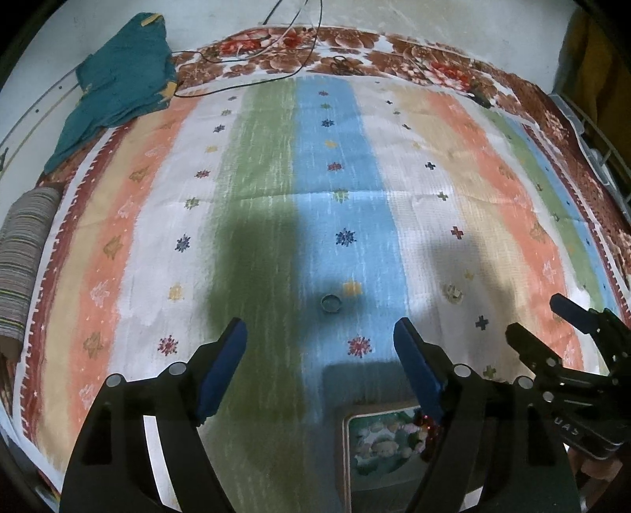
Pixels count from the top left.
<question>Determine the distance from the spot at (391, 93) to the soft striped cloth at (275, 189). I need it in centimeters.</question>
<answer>The soft striped cloth at (275, 189) lies at a distance from the spot at (391, 93) of about 39.2 centimetres.</answer>
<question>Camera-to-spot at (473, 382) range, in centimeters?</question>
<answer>The camera sees the spot at (473, 382) at a depth of 6.4 centimetres.</answer>
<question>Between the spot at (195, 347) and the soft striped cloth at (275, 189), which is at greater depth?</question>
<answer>Of the two, the spot at (195, 347) and the soft striped cloth at (275, 189), the farther is the soft striped cloth at (275, 189).</answer>
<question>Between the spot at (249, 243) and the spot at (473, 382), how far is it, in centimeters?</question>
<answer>The distance of the spot at (473, 382) from the spot at (249, 243) is about 23.7 centimetres.</answer>
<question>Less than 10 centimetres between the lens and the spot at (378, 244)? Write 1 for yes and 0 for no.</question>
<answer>0</answer>
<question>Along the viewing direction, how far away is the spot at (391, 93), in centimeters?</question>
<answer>From where the picture was taken, the spot at (391, 93) is about 43.8 centimetres away.</answer>
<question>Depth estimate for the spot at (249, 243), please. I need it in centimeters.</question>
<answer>The distance between the camera and the spot at (249, 243) comes out to 25.3 centimetres.</answer>
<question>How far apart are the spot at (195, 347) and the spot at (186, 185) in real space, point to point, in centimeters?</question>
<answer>Measured in 3D, the distance from the spot at (195, 347) to the spot at (186, 185) is 21.7 centimetres.</answer>
